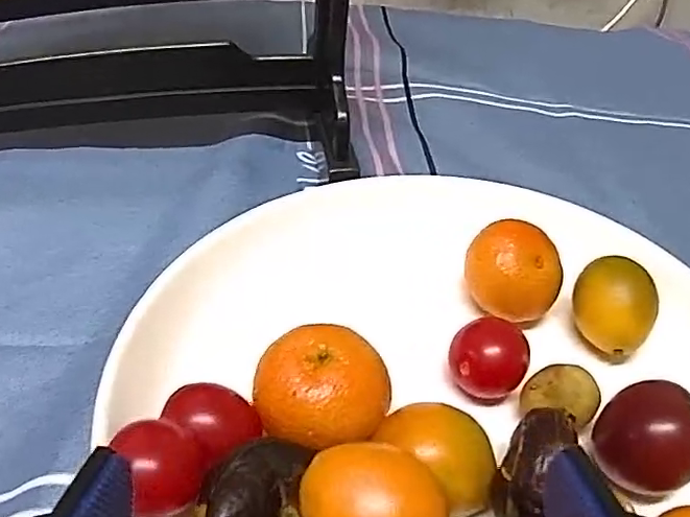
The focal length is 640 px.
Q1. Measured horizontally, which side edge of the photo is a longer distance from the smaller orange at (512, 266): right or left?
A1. left

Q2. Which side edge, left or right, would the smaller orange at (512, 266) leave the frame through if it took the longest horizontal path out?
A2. left

